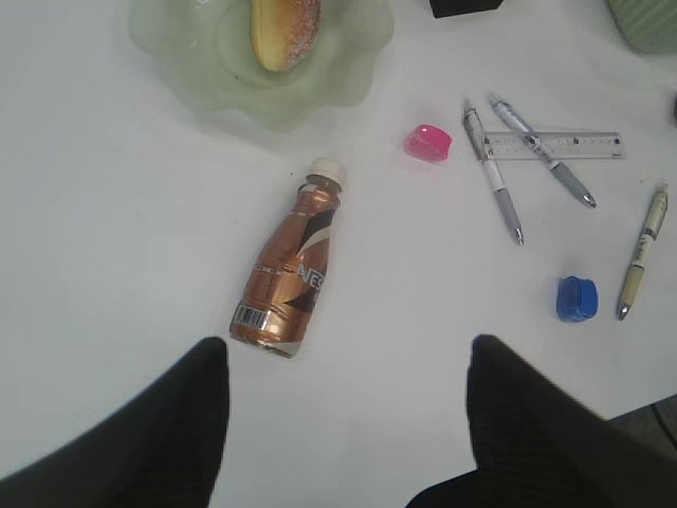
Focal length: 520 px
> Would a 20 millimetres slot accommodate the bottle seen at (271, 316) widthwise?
nope
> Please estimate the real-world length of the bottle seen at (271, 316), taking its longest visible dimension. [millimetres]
165
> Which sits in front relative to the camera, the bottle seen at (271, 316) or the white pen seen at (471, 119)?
bottle
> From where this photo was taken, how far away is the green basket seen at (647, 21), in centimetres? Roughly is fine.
52
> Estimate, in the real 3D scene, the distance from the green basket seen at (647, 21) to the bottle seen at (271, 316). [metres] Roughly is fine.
0.47
